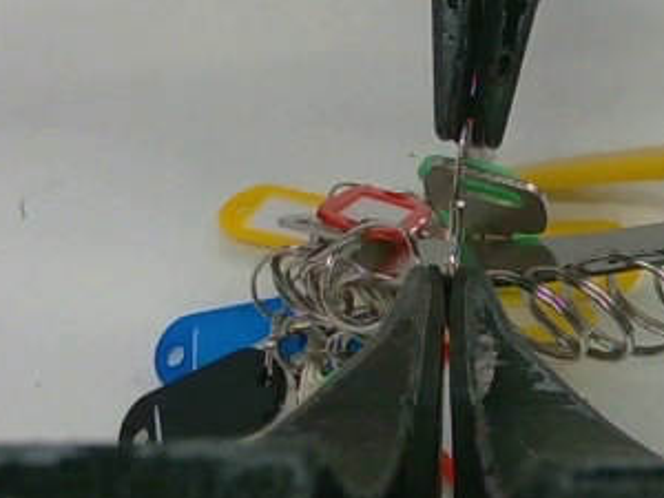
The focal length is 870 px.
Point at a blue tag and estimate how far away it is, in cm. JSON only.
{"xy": [200, 339], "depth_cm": 23.3}
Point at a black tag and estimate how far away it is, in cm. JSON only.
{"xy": [231, 397], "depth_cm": 21.9}
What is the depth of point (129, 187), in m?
0.282
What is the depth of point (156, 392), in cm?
22.6
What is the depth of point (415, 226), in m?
0.185
